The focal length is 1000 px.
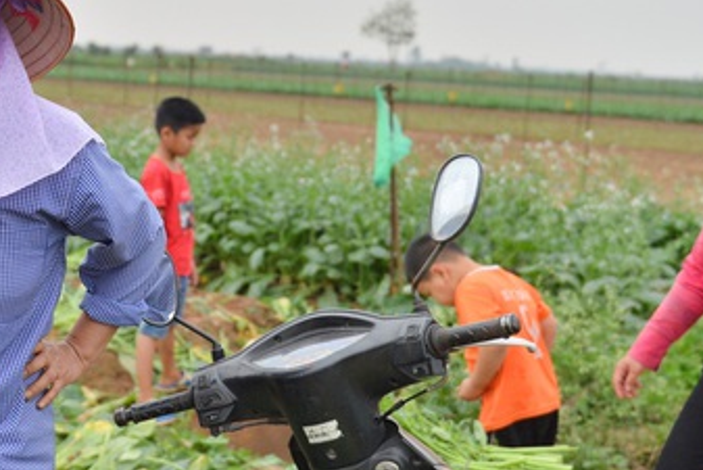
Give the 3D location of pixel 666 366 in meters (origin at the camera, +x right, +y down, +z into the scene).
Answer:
(1.89, 0.78, 6.27)

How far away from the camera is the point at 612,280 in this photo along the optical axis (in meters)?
7.08

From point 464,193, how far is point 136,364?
13.2 ft

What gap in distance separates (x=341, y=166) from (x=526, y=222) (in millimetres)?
1917

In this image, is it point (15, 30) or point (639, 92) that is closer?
point (15, 30)

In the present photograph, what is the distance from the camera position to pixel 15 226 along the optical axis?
5.92 ft

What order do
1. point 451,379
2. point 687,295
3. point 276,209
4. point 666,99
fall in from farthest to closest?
point 666,99 → point 276,209 → point 451,379 → point 687,295

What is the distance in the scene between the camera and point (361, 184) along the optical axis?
27.5 ft

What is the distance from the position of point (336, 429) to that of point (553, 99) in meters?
48.7

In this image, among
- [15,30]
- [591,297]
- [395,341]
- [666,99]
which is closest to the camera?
[395,341]

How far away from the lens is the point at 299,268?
7.78 meters

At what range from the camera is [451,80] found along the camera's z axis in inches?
2300

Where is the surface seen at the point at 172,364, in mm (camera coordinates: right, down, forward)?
(-1026, 738, 5693)

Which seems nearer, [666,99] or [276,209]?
[276,209]

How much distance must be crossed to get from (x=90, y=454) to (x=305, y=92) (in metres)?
40.1

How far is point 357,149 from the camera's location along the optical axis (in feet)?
34.3

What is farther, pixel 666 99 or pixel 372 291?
pixel 666 99

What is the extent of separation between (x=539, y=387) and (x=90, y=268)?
1.91m

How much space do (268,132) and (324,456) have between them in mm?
21802

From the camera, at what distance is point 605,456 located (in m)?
4.92

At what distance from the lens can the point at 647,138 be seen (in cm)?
3050

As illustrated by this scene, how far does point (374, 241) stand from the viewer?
24.7 feet

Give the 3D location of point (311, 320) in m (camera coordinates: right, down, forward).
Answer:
(-0.07, 0.16, 1.83)
